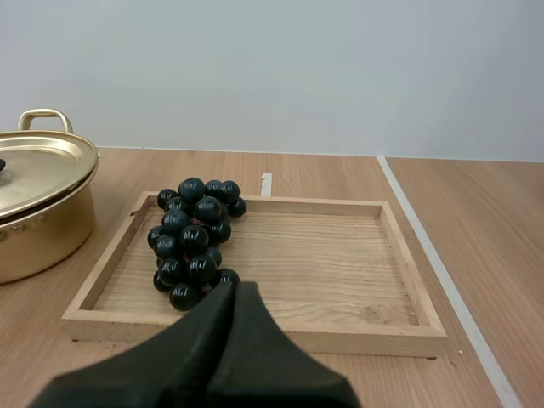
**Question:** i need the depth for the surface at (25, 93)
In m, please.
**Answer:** 0.440 metres

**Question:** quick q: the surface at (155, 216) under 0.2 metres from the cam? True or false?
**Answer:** false

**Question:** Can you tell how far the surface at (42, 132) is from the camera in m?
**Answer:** 0.342 metres

